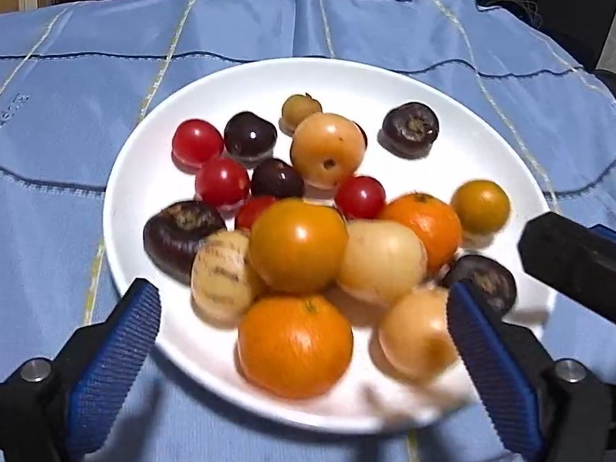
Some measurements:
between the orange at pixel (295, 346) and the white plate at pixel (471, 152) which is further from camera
The white plate

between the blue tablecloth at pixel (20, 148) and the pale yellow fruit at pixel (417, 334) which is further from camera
The blue tablecloth

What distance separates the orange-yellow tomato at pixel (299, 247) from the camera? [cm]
15.6 cm

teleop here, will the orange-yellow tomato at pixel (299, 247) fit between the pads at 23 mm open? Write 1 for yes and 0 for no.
0

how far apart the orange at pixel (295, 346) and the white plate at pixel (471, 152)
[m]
0.200 m

